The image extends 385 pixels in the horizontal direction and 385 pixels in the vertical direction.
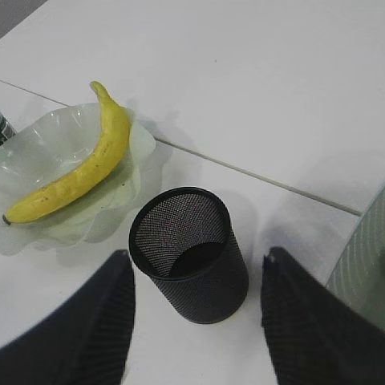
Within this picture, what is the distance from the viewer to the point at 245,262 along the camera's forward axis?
393 millimetres

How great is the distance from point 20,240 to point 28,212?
41mm

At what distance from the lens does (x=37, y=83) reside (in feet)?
2.315

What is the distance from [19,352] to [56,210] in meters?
0.443

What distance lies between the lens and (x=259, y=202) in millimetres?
430

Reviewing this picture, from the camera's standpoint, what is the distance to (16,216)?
463mm

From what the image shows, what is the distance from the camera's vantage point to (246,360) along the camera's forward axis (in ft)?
1.119

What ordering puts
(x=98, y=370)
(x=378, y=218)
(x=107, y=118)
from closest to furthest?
(x=98, y=370) < (x=378, y=218) < (x=107, y=118)

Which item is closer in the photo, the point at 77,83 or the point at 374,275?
the point at 374,275

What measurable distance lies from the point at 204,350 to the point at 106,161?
241 mm

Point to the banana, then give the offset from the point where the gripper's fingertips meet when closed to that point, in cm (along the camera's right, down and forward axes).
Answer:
[77,172], offset (-13.8, -4.4, 35.0)

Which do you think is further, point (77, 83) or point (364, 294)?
point (77, 83)

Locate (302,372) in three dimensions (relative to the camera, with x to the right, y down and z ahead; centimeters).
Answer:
(2.3, 3.7, 8.3)

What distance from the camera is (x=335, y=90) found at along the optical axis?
0.493 metres

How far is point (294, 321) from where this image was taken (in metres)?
0.088

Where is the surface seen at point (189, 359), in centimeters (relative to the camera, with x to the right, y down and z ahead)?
(-0.2, 14.6, 35.4)

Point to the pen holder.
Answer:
(191, 265)

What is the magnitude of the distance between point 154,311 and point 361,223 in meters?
0.210

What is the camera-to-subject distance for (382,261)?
349 millimetres
